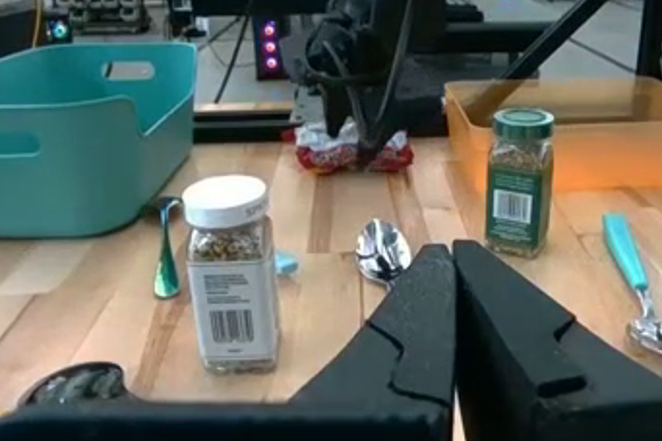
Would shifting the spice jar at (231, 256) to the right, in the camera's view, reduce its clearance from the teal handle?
Yes.
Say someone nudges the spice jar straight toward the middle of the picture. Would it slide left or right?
Right.
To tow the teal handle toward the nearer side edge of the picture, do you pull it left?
No.
